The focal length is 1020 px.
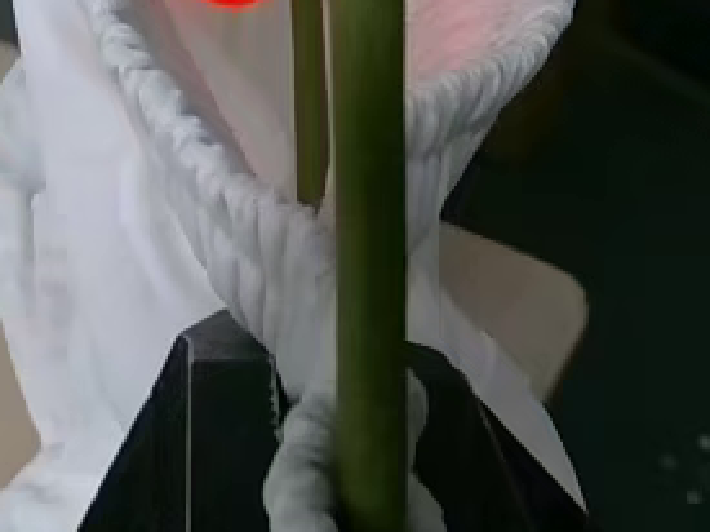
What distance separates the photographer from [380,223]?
0.063m

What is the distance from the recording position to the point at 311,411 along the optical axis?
72 millimetres

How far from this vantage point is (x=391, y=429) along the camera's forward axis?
6.6 cm

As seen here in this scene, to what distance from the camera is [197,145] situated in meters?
0.082

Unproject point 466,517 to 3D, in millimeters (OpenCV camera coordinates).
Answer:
(7, 17, 69)

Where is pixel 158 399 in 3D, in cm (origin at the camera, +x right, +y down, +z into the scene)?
(-1.5, 1.0, 7.4)

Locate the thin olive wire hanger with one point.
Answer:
[365, 145]

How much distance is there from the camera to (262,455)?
0.224 ft

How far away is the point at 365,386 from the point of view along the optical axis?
65 mm

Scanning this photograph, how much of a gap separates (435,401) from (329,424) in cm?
1.0

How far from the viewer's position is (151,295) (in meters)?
0.119

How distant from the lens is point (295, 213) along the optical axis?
0.255 feet

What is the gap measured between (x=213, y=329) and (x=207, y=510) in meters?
0.019
